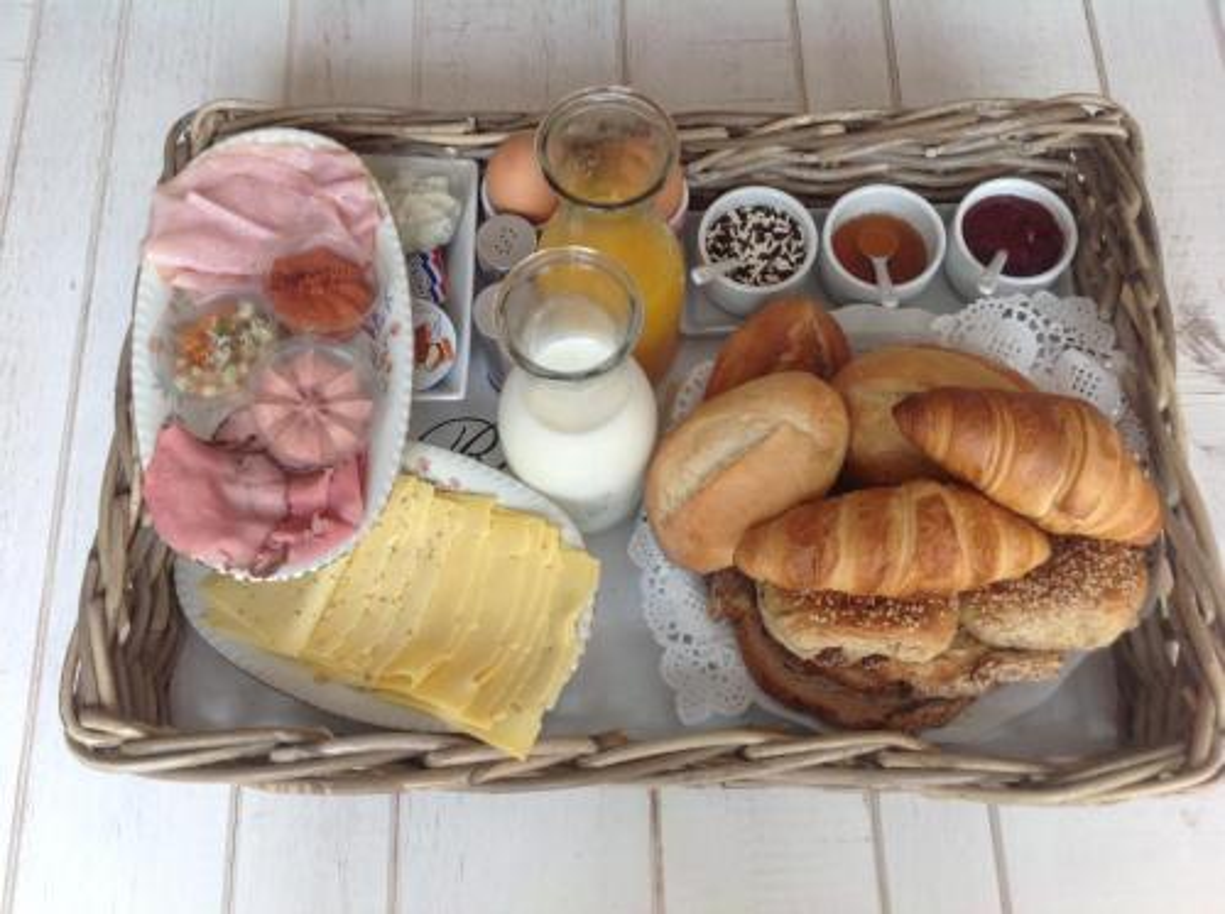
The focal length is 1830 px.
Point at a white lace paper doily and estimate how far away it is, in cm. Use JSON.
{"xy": [983, 332], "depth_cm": 91.8}
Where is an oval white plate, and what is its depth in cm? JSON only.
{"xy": [378, 334], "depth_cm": 89.9}
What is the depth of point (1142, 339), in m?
0.900
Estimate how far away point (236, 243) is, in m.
0.906
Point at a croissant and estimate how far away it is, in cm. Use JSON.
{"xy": [893, 542], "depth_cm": 78.9}
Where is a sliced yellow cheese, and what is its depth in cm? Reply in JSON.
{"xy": [434, 611], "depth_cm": 85.8}
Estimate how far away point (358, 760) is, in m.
0.804
